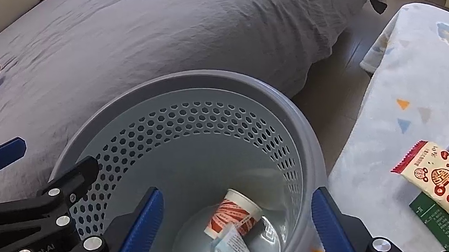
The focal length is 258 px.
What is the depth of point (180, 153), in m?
0.35
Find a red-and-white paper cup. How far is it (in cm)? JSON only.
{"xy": [234, 215], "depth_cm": 37.3}
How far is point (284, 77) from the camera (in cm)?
54.6
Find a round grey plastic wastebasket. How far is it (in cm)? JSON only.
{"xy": [291, 115], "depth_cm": 21.0}
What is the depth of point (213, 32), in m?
0.38
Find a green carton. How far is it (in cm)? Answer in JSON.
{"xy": [445, 228], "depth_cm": 12.7}
